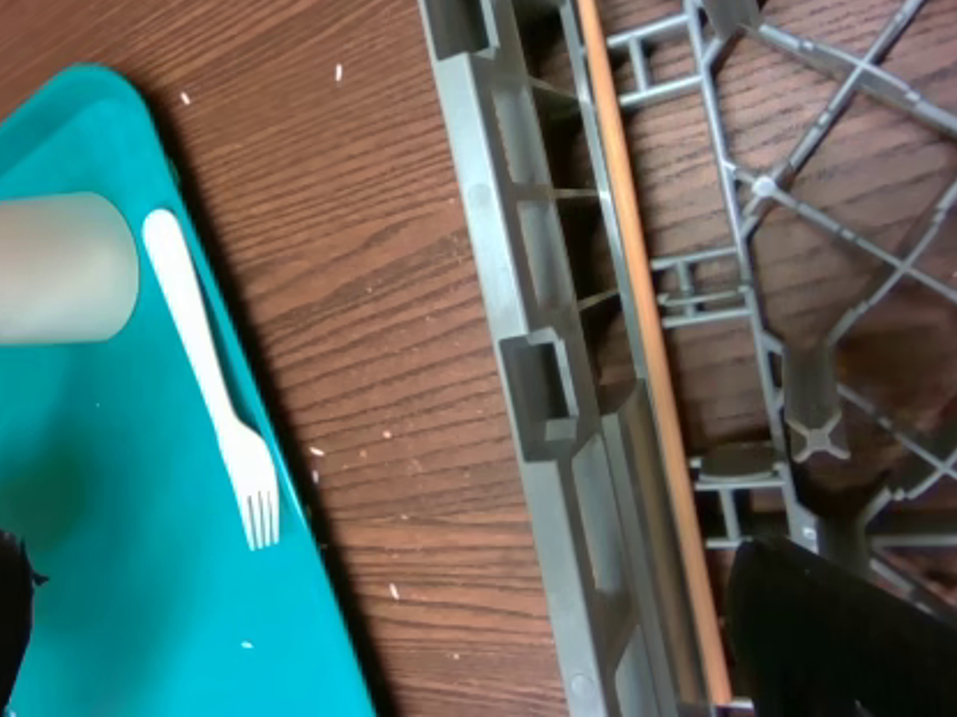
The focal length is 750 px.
Should a rope on the teal tray at <49, 439> be pulled rightwards to centre it in the frame?
yes
If the robot grabbed at the view's centre and missed the teal tray at <49, 439>, which way should the next attempt move, right or left?
left
